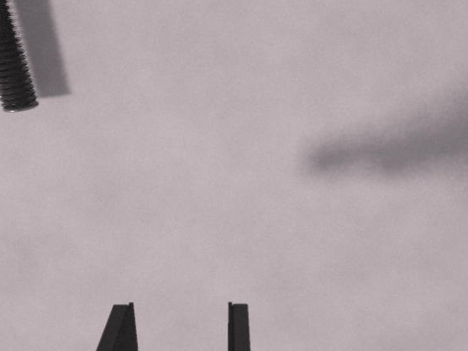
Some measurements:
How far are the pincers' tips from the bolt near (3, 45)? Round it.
Approximately 14 centimeters.

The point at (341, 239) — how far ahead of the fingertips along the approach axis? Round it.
Approximately 10 centimeters.

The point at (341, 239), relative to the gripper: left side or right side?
Right.

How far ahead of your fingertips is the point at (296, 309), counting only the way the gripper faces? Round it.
Approximately 11 centimeters.

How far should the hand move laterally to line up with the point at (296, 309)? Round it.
5 centimeters right.

